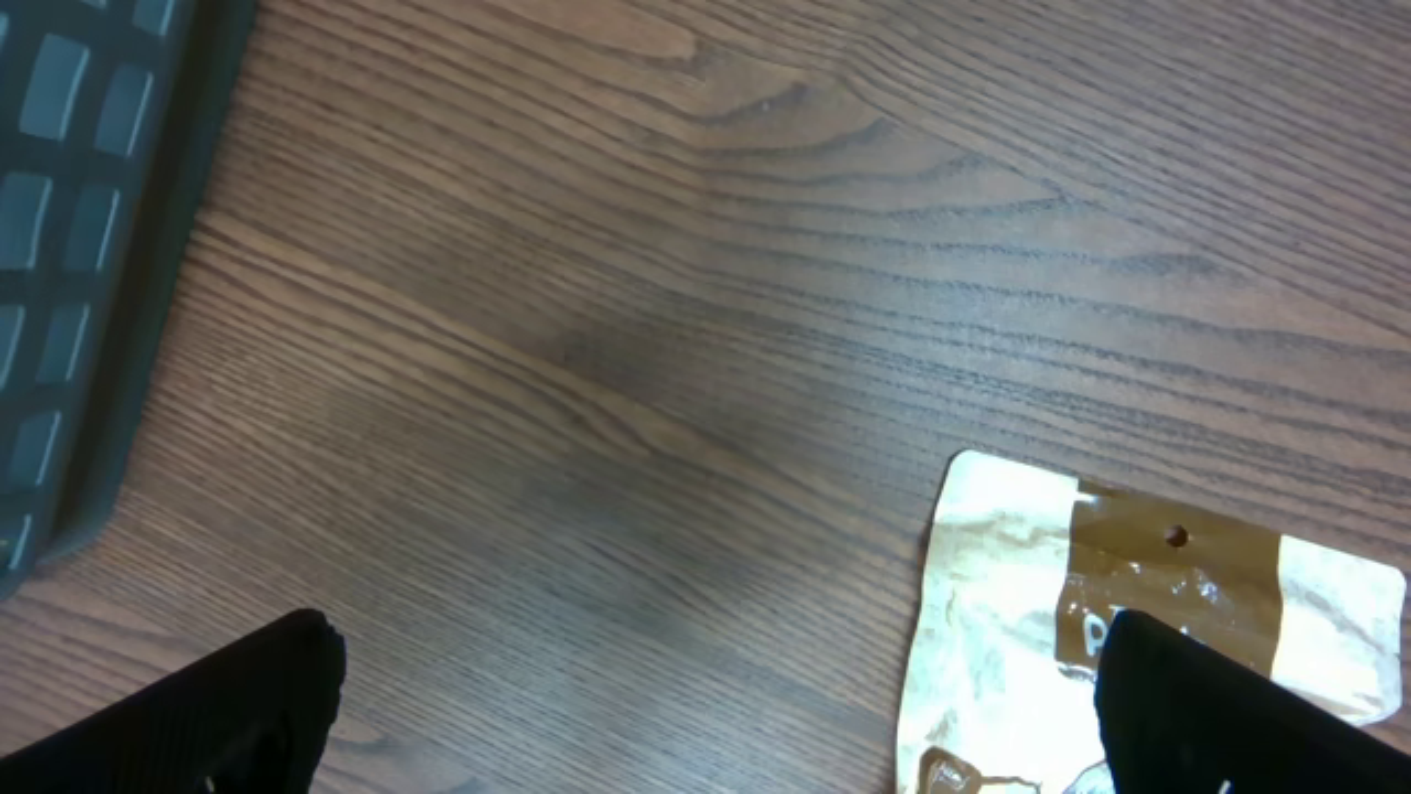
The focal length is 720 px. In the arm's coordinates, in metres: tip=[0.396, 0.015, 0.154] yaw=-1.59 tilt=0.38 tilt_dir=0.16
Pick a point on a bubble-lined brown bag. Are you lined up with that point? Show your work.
Bubble-lined brown bag: pixel (1054, 552)
Going straight down, the gripper lands at: (737, 457)
Offset right in the image ≈ 0.111 m
Offset up in the image ≈ -0.030 m
Image right, in the arm's axes = (cos(yaw), sin(yaw)) = (cos(-1.59), sin(-1.59)) = (-0.019, -1.000)
Image up, in the arm's axes = (-sin(yaw), cos(yaw)) = (1.000, -0.019)
Move = offset right × image right + offset up × image up = 0.111 × (-0.019, -1.000) + (-0.030) × (1.000, -0.019) = (-0.032, -0.110) m
Goal = tip + move = (0.396, 0.015) + (-0.032, -0.110) = (0.364, -0.095) m
Distance to move = √((-0.032)² + (-0.110)²) = 0.115 m
Lined up (within 0.02 m)? 0.115 ≥ 0.02, so no
